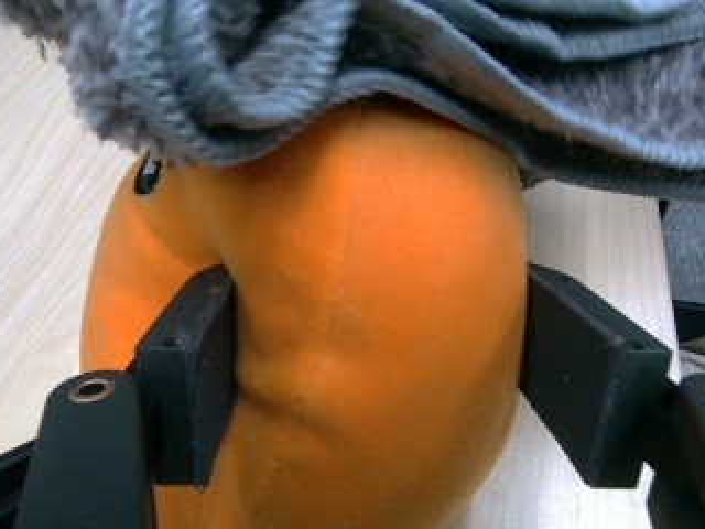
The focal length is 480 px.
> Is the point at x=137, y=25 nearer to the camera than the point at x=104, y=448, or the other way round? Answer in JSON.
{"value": "point at x=104, y=448"}
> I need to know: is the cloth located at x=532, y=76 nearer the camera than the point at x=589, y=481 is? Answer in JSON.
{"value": false}
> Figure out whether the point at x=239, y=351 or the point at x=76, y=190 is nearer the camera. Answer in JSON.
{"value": "point at x=239, y=351"}
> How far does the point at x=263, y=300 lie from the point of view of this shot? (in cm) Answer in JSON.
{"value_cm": 8.1}
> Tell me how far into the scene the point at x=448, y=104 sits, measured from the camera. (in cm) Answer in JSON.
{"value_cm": 8.8}
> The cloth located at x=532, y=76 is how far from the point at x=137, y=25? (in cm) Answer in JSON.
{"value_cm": 7.5}
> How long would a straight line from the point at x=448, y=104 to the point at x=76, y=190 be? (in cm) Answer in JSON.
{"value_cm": 25.2}
